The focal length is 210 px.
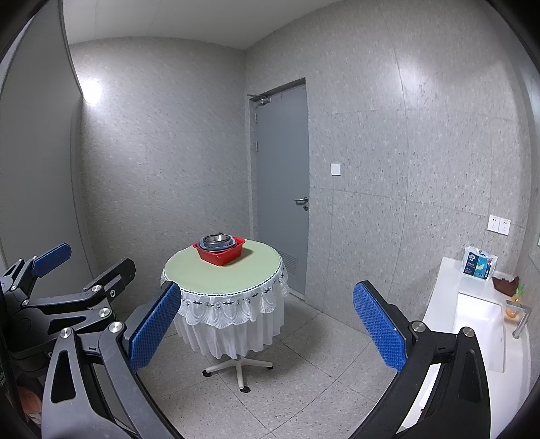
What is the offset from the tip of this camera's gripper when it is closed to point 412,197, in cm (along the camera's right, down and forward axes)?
(90.7, -19.9, 89.5)

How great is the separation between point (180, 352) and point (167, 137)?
188.0 cm

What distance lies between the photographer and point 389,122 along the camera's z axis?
1.020 meters

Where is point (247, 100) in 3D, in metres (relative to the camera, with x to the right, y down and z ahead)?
(-0.177, -1.391, 2.054)

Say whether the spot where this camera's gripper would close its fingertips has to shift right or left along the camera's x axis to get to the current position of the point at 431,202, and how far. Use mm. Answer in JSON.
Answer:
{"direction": "right", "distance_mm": 989}

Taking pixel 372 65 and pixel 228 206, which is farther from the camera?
pixel 228 206

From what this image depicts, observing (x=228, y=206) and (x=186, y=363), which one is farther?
(x=228, y=206)

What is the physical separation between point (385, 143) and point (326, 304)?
4.777ft

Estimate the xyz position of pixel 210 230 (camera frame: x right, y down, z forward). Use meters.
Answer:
(-0.559, 0.075, 2.173)

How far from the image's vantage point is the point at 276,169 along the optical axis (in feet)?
6.696

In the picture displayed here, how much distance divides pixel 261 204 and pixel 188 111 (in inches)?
51.19

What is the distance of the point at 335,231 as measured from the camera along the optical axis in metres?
1.576

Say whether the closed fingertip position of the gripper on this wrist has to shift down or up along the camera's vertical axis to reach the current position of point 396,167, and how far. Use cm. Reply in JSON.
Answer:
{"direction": "up", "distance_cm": 38.6}

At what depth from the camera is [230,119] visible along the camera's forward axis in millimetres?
2032

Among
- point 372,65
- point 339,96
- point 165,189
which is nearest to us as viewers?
point 372,65

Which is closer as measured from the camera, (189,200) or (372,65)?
(372,65)

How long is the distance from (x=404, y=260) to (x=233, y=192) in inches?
70.36

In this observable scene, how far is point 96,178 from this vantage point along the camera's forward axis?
52.91 inches

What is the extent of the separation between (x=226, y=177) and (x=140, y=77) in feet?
4.652

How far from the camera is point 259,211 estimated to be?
7.978 ft

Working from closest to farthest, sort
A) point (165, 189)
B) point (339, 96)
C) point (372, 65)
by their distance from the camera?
point (372, 65) → point (339, 96) → point (165, 189)

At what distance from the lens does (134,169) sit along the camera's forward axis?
61.22 inches

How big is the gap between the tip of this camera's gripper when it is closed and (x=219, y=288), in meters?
0.695

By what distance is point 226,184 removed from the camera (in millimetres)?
2190

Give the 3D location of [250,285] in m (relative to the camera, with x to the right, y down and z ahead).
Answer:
(-0.048, 0.240, 0.781)

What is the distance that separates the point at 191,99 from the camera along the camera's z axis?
1.706 metres

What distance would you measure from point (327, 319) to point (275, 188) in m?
1.380
